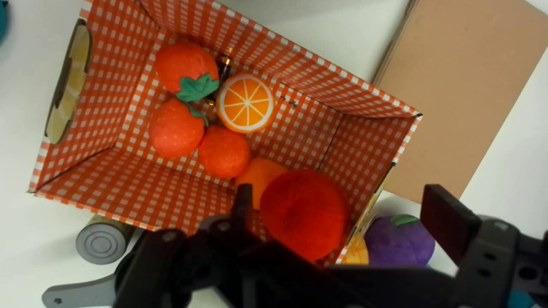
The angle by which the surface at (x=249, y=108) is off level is 7°.
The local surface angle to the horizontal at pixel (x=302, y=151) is 4°.
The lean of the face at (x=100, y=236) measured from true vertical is 88°.
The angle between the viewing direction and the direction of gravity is 18°.
